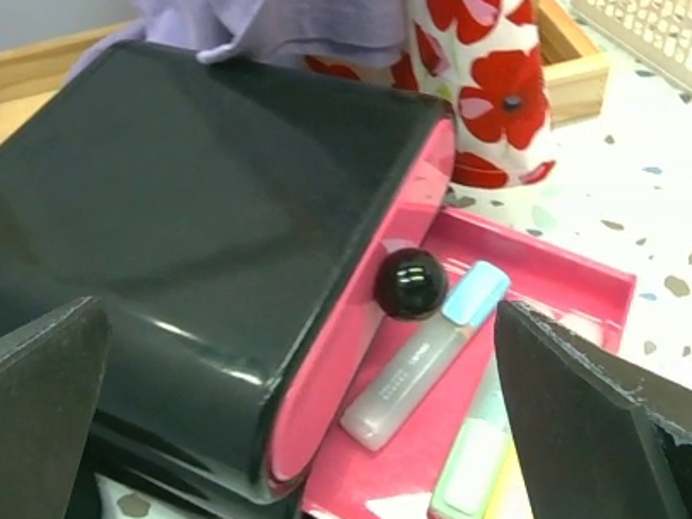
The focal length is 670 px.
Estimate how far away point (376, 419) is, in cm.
30.4
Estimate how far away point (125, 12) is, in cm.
66.0
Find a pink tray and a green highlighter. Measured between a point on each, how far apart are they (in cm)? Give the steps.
Pink tray: pixel (366, 494), depth ≈ 28.8 cm
Green highlighter: pixel (469, 477), depth ≈ 28.0 cm
Gap across the image ≈ 4.4 cm
Depth gap = 28.8 - 28.0 = 0.8 cm
Total distance = √(gap across the image² + depth gap²) = √(4.4² + 0.8²) = 4.5 cm
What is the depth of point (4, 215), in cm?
28.4
